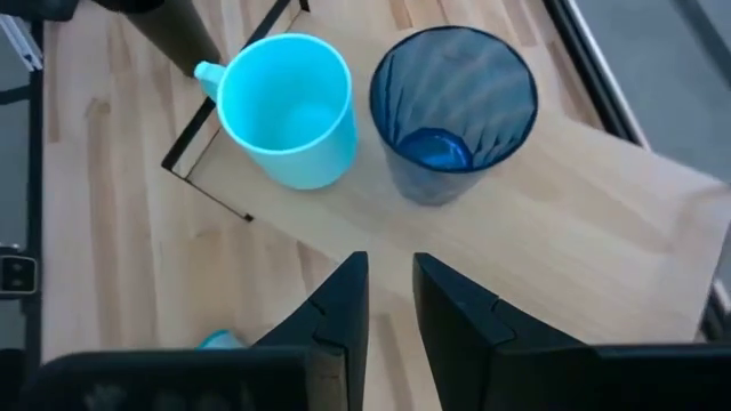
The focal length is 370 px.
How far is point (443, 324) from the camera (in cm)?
8.2
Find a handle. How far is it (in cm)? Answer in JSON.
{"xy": [209, 72], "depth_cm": 25.5}
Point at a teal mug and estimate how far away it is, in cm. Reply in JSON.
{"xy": [280, 91], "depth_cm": 28.4}
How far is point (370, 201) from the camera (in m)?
0.304
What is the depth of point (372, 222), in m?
0.299
